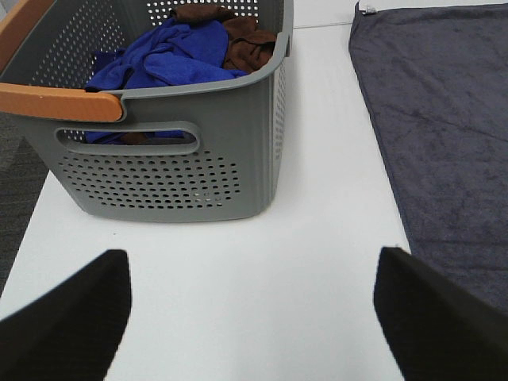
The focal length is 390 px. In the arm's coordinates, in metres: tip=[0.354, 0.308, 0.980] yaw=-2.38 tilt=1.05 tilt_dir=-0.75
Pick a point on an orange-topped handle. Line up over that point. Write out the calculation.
Orange-topped handle: pixel (59, 101)
Spot straight below the gripper: below the picture
Offset right in the picture ≈ -0.147 m
Offset up in the picture ≈ 0.172 m
Picture right, in the arm's axes = (cos(yaw), sin(yaw)) = (cos(-2.38), sin(-2.38)) = (-0.724, -0.690)
Picture up, in the arm's axes = (-sin(yaw), cos(yaw)) = (0.690, -0.724)
Move = offset right × picture right + offset up × picture up = -0.147 × (-0.724, -0.690) + 0.172 × (0.690, -0.724) = (0.225, -0.023) m
Target = tip + move = (0.354, 0.308) + (0.225, -0.023) = (0.579, 0.285) m
Distance to move = √(0.225² + (-0.023)²) = 0.226 m
Lined up to begin with (within 0.02 m)? 0.226 ≥ 0.02, so no
